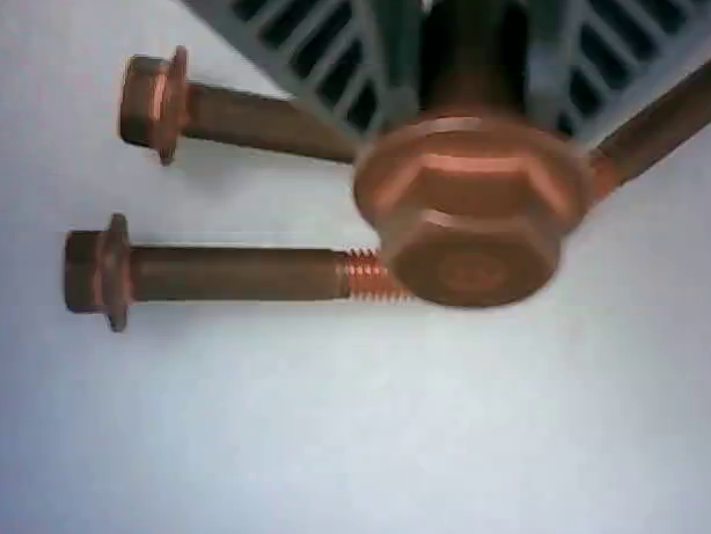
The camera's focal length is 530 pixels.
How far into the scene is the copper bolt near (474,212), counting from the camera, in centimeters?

6.8 cm

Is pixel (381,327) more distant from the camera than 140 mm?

Yep

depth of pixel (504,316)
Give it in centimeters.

21.1 cm

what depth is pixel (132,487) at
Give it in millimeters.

219 mm

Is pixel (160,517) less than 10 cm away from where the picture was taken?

Nope

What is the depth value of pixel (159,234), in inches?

8.5 in

